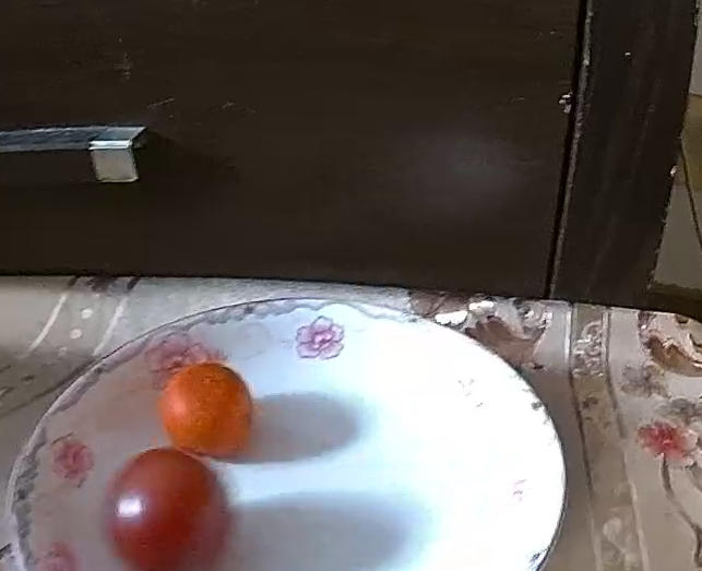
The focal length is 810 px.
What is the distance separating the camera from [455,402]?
302mm

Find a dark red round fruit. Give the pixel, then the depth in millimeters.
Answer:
[170,514], 232 millimeters

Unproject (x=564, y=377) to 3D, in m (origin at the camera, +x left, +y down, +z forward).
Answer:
(-0.092, 0.037, 0.338)

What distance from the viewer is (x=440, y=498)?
0.902 feet

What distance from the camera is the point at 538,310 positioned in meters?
0.36

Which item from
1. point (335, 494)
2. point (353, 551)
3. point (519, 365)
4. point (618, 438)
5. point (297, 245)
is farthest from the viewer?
point (297, 245)

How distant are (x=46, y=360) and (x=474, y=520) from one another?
8.33 inches

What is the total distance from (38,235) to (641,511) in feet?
0.98

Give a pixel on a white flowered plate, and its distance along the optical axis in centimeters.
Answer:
(425, 454), 29.2 centimeters

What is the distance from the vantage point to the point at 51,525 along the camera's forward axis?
0.24 metres

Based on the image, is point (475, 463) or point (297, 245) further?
point (297, 245)

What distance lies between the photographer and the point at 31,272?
1.277 feet

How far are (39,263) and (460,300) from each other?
0.21m

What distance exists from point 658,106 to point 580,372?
0.12 m

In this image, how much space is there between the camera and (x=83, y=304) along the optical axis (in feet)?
1.23

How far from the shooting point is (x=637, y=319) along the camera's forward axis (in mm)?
359

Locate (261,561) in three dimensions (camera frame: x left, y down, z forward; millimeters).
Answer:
(29, 92, 257)

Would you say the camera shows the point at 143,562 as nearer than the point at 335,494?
Yes

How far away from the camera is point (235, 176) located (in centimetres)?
35.5
